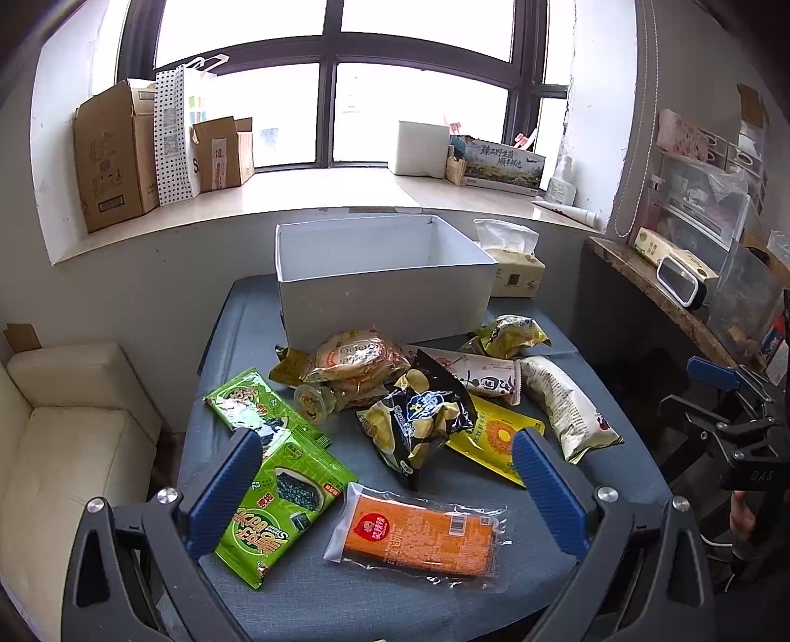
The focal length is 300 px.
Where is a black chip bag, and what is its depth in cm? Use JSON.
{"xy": [426, 406], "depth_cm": 28.8}
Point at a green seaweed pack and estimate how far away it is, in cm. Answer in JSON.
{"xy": [297, 480], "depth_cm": 24.5}
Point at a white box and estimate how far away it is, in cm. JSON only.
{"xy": [413, 279], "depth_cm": 35.9}
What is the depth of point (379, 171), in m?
0.86
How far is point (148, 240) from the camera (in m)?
0.44
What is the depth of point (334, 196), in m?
0.57
